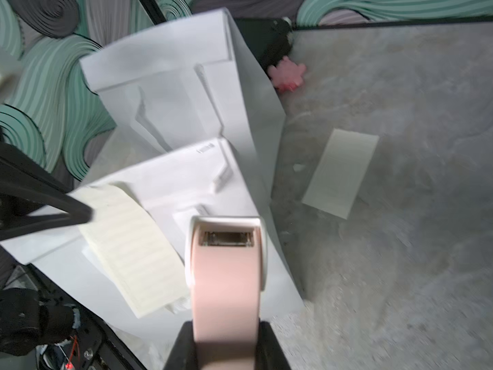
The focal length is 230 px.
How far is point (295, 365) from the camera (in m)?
0.302
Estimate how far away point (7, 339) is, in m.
0.353
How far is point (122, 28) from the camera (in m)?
0.685
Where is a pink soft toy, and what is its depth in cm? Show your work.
Location: (285, 74)
Endpoints: (279, 61), (297, 87)
Apparent size = √((297 − 279)² + (87 − 61)²) = 32 px
Actual size ≈ 6.7 cm
Depth = focal length × actual size / apparent size = 230 × 6.7 / 32 = 48.2 cm
